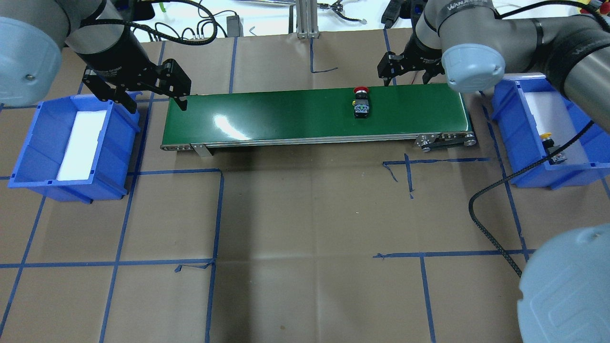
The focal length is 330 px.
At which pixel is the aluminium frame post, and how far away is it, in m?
(307, 17), 0.995 m
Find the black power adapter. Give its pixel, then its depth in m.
(235, 27), 1.210 m
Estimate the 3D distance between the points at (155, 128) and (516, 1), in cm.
129.7
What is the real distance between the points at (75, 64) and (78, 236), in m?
0.603
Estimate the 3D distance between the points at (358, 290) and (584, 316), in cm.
58.1
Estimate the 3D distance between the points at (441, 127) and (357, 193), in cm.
26.6
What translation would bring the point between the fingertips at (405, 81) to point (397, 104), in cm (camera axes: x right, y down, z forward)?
0.9, 3.4, 10.1
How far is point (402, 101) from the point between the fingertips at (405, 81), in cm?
10.8
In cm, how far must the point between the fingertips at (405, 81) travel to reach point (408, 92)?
11.8
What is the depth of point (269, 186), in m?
0.867
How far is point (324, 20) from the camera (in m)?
1.211
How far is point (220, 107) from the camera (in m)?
0.900
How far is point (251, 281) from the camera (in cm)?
77.3
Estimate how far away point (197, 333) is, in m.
0.733
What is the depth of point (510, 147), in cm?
85.2
